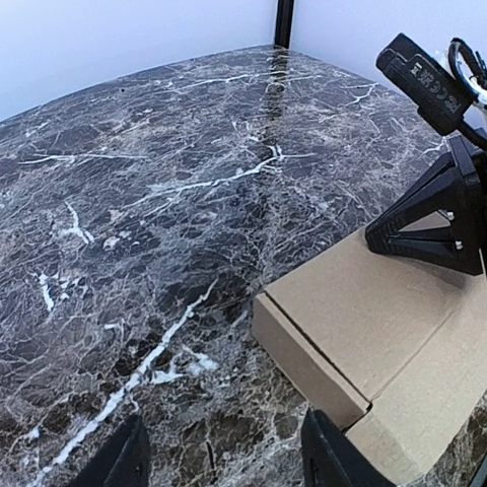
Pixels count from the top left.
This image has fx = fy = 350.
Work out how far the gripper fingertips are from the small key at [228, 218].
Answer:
I can't answer that: there isn't a small key in the photo.
